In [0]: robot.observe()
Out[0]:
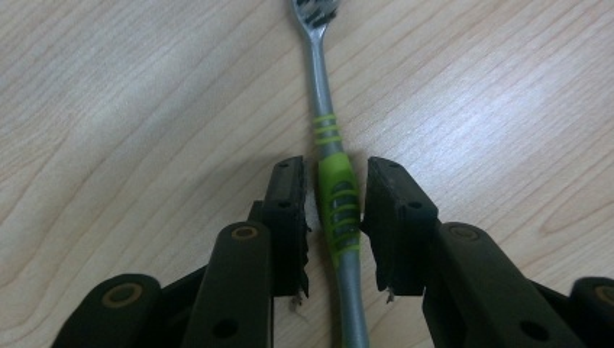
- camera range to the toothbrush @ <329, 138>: 10cm
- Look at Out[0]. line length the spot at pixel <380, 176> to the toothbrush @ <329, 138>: 2cm
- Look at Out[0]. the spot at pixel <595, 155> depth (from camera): 11cm
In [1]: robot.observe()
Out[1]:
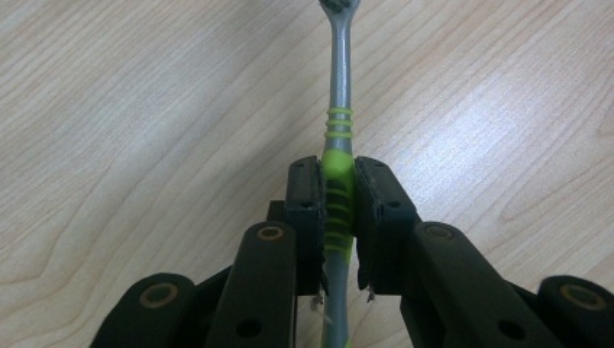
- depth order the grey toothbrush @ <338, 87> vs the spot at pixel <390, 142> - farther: the spot at pixel <390, 142>
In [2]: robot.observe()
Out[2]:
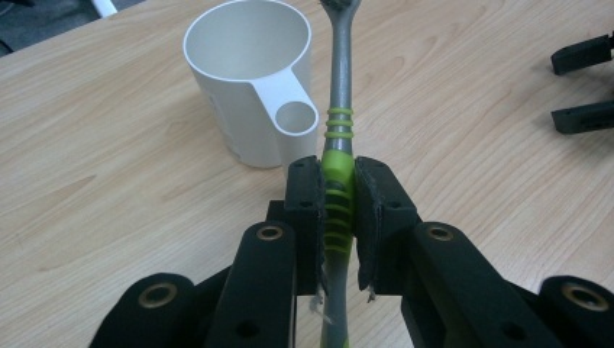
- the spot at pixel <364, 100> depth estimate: 29cm
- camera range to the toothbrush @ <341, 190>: 10cm
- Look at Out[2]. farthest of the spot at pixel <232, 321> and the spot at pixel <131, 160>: the spot at pixel <131, 160>
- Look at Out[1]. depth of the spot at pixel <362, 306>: 14cm
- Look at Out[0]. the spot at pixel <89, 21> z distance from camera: 10cm
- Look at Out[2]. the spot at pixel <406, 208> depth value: 8cm
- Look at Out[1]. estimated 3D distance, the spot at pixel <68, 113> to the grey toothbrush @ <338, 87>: 12cm
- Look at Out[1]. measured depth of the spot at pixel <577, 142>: 14cm
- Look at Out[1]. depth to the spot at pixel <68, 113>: 13cm
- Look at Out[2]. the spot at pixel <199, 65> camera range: 19cm
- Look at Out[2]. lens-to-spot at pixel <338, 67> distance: 11cm
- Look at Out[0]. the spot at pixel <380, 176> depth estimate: 8cm
